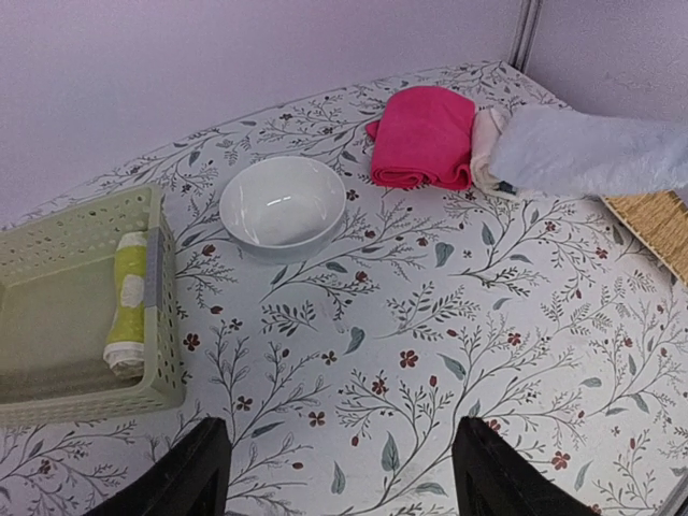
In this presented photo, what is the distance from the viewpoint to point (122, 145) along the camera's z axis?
453 mm

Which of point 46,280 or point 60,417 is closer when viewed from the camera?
point 60,417

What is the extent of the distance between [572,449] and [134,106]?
63.8cm

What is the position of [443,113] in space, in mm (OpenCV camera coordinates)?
(130, -176, 428)

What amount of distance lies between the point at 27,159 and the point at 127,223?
0.24 meters

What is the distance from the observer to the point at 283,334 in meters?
0.32

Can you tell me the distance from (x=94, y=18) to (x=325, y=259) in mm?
404

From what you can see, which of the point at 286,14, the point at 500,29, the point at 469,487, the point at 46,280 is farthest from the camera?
the point at 500,29

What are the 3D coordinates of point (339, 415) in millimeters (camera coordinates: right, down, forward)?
(-1, 131, 277)

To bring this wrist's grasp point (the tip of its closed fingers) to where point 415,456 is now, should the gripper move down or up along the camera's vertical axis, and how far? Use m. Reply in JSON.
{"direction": "down", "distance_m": 0.109}

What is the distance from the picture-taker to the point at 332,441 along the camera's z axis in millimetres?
265

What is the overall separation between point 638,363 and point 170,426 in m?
0.46

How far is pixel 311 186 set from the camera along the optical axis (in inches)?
14.41

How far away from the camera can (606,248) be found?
368 millimetres

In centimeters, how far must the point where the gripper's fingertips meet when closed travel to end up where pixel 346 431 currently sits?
19.7

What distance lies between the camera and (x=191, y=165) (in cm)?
46.0

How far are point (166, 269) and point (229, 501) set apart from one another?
21.7cm

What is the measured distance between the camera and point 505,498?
6.2 cm

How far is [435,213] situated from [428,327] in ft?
0.46

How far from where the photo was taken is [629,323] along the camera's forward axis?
31.0 centimetres

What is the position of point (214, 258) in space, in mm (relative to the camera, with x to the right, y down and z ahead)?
(-132, 6, 370)

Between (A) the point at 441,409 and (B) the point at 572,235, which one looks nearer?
(A) the point at 441,409

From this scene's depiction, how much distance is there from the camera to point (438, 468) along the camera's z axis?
0.25 meters

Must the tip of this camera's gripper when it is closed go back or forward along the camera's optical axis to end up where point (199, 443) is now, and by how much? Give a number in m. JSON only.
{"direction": "back", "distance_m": 0.017}

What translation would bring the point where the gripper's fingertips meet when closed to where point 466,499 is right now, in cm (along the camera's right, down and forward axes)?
(3.5, 1.7, -1.1)

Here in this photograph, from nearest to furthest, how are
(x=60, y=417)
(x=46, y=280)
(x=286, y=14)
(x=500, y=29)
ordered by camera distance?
(x=60, y=417)
(x=46, y=280)
(x=286, y=14)
(x=500, y=29)

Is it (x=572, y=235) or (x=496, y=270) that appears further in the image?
(x=572, y=235)
